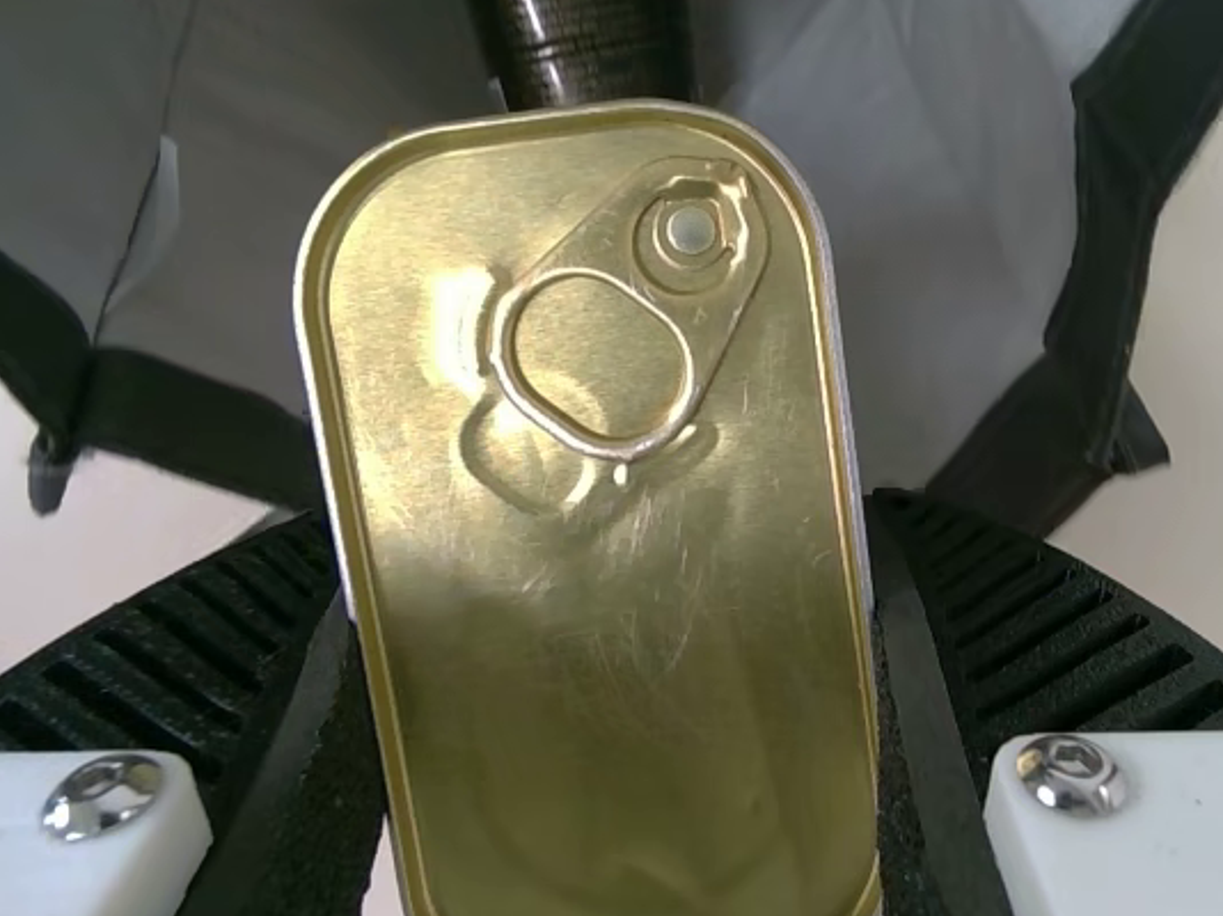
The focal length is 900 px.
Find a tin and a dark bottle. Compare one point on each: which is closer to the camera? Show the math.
Tin: at (626, 704), depth ≈ 9.2 cm
Dark bottle: at (587, 5), depth ≈ 25.6 cm
Depths: 9.2 < 25.6
Answer: tin
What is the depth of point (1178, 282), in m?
0.31
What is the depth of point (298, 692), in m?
0.08
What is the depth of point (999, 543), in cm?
10.0
